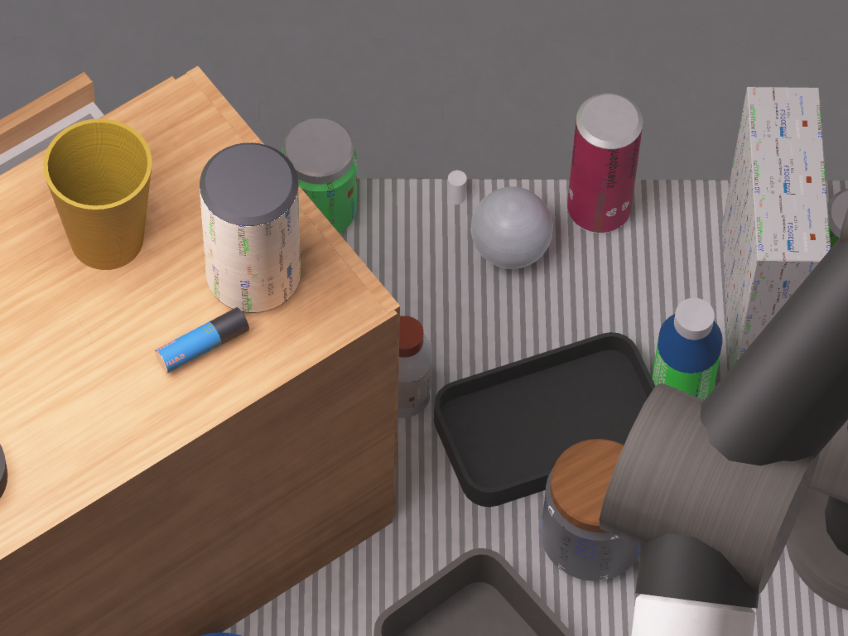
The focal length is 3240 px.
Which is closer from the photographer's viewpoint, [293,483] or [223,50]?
[293,483]

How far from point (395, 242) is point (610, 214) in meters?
0.18

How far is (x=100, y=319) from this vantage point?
224.9 cm

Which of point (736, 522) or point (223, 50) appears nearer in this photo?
point (736, 522)

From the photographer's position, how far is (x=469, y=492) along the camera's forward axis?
2.53 meters

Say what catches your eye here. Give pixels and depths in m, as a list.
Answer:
- cup (100, 190): 2.274 m
- box (773, 209): 2.446 m

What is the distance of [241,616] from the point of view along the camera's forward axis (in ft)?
8.14

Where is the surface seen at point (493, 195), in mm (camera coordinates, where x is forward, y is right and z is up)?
(2618, 56, 99)

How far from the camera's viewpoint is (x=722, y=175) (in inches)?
137.21

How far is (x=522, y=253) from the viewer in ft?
8.56

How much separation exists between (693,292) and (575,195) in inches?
4.91

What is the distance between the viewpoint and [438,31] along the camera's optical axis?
3574 mm

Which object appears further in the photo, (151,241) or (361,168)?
(361,168)

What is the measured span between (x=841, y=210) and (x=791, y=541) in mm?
260

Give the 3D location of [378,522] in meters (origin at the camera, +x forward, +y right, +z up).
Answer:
(2.513, -0.036, -0.158)

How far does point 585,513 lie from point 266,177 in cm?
42.4

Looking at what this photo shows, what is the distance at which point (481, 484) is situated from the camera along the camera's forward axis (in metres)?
2.55

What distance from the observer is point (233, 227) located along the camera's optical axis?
2156mm
